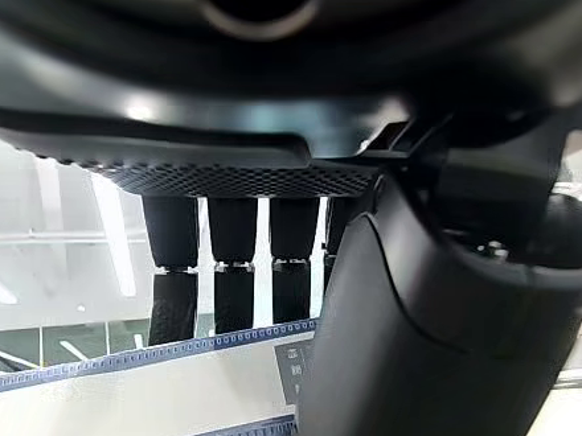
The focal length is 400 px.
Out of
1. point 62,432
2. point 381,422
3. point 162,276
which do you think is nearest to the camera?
point 381,422

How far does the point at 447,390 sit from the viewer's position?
0.168 feet

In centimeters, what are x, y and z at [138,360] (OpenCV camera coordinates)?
(-4.1, 3.8, 10.1)

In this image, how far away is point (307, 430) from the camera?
0.065 meters

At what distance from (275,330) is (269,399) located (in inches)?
0.73

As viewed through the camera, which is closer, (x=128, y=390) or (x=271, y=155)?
(x=271, y=155)

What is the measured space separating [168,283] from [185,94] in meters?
0.098

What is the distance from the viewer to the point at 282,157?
65mm

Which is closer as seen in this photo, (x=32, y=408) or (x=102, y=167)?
(x=102, y=167)

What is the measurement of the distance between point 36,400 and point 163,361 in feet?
0.108

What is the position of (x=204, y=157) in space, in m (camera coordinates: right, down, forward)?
(-0.014, -0.010, 0.067)

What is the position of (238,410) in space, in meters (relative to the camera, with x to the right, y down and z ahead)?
(-0.012, 0.045, 0.089)

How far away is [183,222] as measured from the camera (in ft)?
0.413

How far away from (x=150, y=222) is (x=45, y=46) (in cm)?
8.2

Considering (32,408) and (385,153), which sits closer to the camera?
(385,153)

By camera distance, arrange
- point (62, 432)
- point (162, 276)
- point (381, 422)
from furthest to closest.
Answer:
point (162, 276) → point (62, 432) → point (381, 422)

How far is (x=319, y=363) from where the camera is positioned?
63 millimetres

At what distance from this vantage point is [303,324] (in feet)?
0.342

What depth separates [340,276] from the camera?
61 mm

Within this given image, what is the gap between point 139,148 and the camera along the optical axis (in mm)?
64

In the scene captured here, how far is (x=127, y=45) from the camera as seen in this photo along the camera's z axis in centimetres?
4.9
